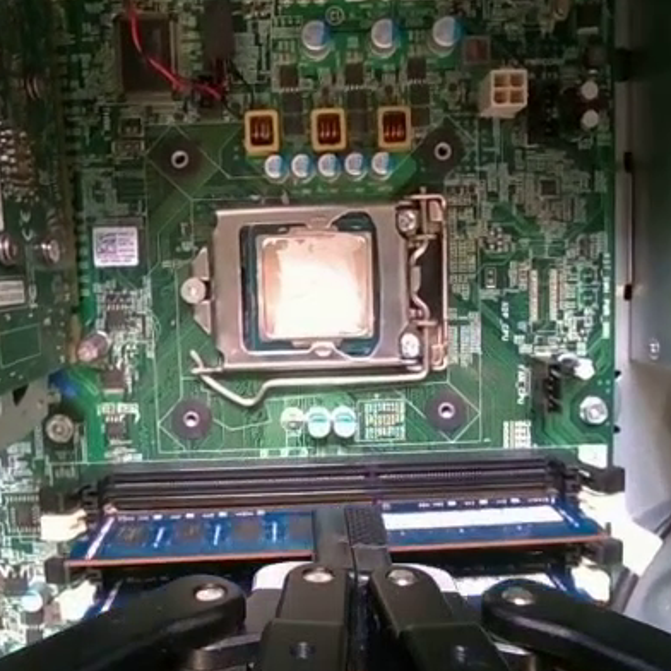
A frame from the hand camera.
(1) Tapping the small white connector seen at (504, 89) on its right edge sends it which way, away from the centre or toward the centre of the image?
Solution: toward the centre
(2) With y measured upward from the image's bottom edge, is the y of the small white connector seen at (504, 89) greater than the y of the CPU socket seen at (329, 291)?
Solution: yes
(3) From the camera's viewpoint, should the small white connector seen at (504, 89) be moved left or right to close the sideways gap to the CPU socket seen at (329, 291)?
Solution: left
